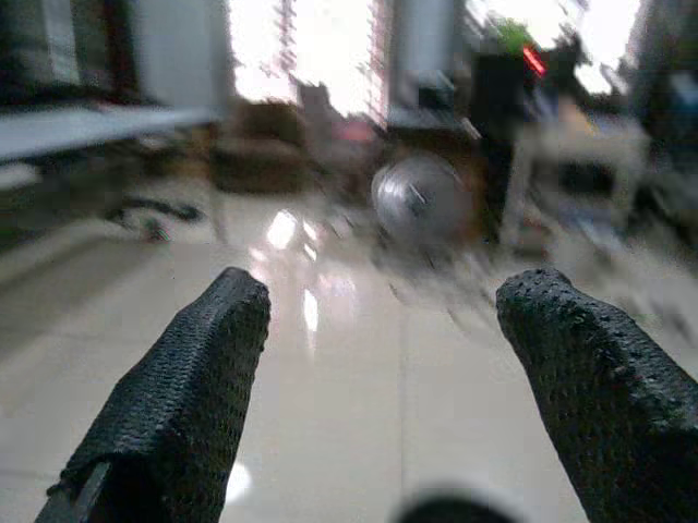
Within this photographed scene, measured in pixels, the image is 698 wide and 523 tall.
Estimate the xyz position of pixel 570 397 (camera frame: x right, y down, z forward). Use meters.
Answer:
(0.037, 0.023, 0.074)

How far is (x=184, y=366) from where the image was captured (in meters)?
0.065

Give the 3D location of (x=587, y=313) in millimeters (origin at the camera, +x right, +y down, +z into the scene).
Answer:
(40, 9, 74)

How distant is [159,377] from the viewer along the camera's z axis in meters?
0.063

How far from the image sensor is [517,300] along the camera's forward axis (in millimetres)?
95

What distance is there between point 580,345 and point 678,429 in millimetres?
18

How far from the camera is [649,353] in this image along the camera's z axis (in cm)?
6.6

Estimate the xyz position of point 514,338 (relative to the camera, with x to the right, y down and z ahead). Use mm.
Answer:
(38, 18, 101)

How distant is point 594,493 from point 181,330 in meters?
0.071

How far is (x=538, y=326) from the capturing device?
3.37 inches

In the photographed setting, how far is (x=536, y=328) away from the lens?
8.6cm

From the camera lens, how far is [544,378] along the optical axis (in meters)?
0.085

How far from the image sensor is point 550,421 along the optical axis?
8.3 centimetres

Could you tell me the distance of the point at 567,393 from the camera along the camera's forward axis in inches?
2.98
